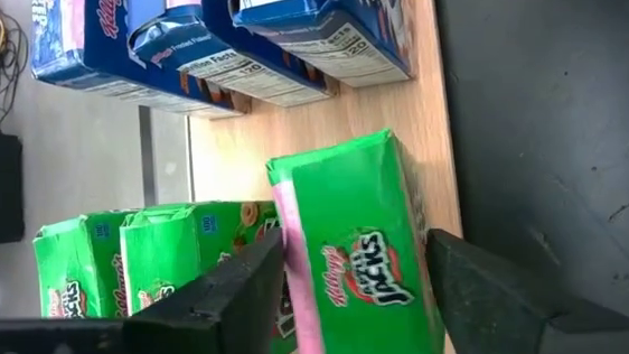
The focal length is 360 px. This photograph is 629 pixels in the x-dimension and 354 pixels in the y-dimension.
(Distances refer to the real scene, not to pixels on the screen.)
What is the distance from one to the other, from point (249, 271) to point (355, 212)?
0.034m

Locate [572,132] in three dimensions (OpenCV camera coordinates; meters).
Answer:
(0.156, -0.027, 0.214)

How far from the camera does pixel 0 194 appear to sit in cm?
189.4

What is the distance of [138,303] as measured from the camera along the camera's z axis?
134mm

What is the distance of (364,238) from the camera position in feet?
0.317

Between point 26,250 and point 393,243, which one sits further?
point 26,250

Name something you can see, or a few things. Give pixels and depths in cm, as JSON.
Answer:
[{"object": "green carton", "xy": [354, 257], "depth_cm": 9.8}]

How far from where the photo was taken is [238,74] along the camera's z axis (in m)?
0.172

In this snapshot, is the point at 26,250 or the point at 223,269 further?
the point at 26,250

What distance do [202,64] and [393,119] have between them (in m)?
0.114

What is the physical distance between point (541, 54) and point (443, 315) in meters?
0.203

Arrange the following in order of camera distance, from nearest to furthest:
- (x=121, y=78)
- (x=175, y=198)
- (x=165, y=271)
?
(x=165, y=271)
(x=121, y=78)
(x=175, y=198)

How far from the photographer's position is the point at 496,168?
0.763ft

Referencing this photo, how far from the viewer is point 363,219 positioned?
0.096 metres

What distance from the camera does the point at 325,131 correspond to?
0.238 meters

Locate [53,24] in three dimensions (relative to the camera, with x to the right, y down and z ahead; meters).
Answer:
(-0.118, -0.069, 0.166)

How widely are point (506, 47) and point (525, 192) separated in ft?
0.309

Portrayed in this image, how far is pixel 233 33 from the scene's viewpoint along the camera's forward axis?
143mm
